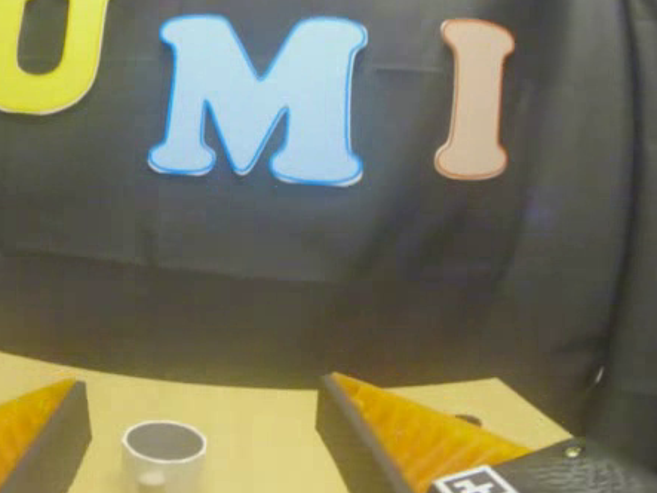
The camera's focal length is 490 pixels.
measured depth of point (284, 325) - 32.5 inches
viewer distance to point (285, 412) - 26.0 inches
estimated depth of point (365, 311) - 33.2 inches
